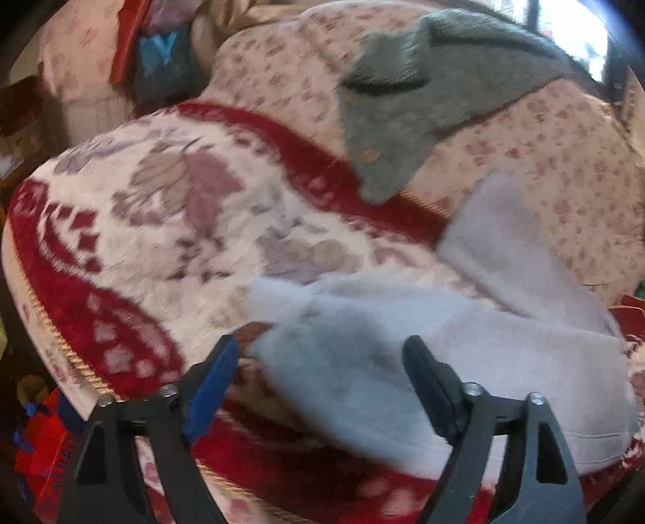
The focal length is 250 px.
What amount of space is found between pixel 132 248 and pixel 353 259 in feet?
0.849

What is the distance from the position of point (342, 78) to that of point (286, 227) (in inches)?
13.45

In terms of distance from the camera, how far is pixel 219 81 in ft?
1.580

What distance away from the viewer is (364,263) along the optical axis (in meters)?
0.314

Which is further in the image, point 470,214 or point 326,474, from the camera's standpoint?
point 470,214

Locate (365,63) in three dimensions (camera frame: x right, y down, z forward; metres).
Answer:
(0.083, -0.385, 0.334)

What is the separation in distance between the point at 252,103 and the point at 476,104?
48.4 centimetres

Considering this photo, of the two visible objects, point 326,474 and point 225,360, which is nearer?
point 225,360

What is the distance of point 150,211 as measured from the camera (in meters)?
0.214

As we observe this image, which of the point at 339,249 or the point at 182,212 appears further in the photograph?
the point at 339,249

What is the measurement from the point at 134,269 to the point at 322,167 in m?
0.356

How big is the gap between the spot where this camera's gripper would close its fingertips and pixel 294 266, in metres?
0.169

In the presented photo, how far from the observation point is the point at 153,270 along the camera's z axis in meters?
0.205

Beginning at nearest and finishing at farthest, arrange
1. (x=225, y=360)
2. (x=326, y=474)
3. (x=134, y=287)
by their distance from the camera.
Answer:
(x=225, y=360), (x=326, y=474), (x=134, y=287)

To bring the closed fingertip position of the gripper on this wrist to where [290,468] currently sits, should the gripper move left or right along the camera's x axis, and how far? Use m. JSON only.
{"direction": "left", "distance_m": 0.022}

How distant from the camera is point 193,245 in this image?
246mm

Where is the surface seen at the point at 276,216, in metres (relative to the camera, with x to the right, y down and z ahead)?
(-0.064, -0.079, 0.350)

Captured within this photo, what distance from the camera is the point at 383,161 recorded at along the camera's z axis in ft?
1.325

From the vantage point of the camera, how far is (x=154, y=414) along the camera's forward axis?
5.6 centimetres

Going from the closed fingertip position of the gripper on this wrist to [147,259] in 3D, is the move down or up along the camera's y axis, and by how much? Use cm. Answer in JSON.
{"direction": "up", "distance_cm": 4.6}

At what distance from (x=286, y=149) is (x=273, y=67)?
257mm

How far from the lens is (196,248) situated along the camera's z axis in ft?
0.819

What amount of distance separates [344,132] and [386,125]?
81mm

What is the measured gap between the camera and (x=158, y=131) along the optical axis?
0.300 m

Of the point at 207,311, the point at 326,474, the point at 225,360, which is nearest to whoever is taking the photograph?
the point at 225,360

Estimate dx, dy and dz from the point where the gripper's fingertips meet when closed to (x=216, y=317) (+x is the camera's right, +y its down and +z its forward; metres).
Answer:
(-0.102, 0.011, 0.094)

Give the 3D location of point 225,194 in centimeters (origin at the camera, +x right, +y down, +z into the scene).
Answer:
(-12.2, -9.8, 29.1)
